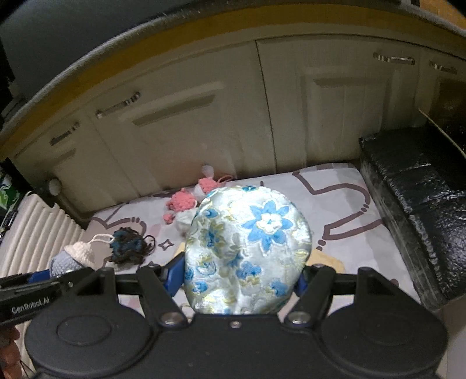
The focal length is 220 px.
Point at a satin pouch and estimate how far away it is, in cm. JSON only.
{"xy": [247, 248], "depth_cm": 10.6}
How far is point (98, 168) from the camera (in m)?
0.441
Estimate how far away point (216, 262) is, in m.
0.111
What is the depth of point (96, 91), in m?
0.289
